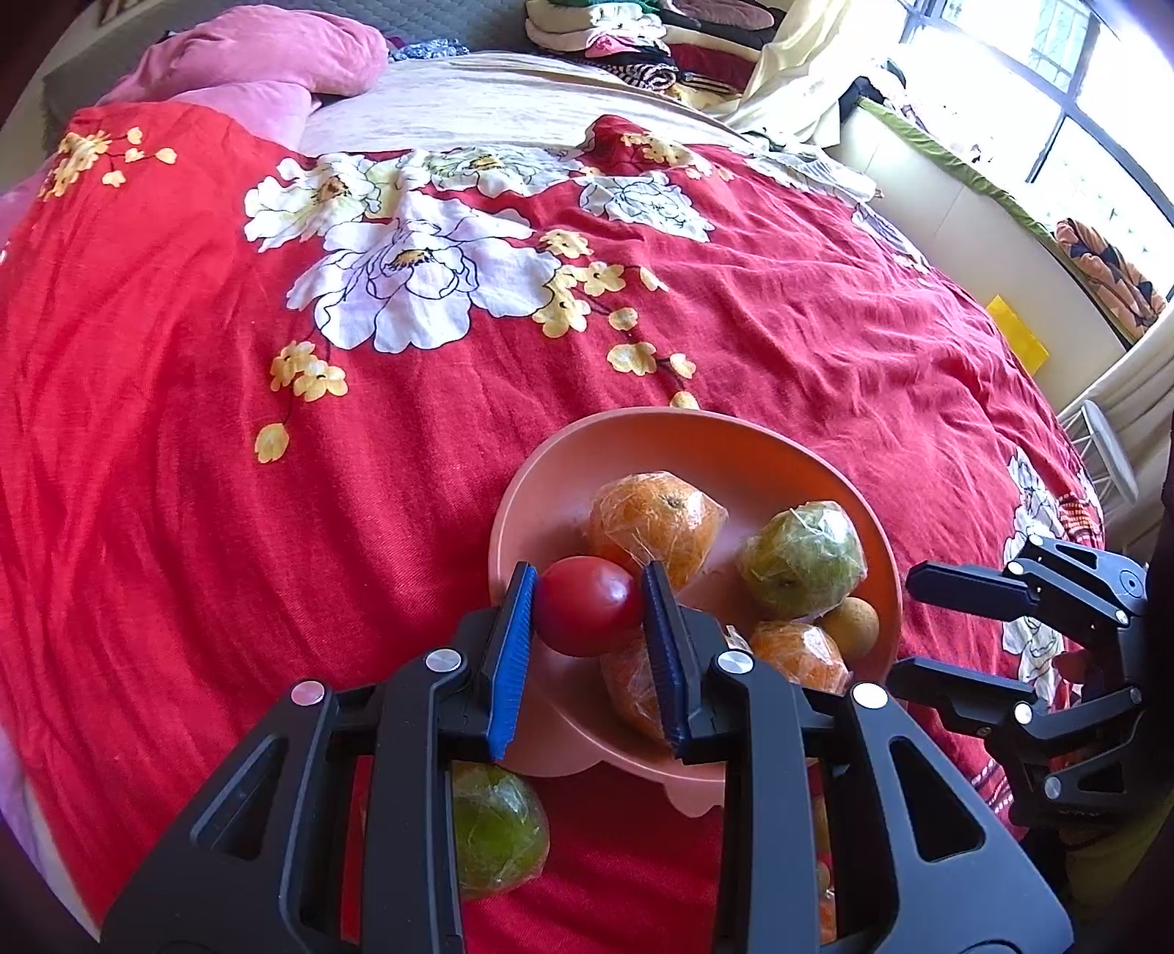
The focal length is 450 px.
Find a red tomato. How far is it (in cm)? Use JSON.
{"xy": [588, 601], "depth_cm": 11.1}
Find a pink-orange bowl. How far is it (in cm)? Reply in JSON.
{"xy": [756, 472], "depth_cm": 17.2}
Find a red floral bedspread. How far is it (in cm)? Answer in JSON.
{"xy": [283, 379], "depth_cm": 15.8}
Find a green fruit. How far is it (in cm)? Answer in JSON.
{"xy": [499, 820], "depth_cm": 8.4}
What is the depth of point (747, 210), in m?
0.34
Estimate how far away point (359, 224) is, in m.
0.24
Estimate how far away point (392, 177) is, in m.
0.28
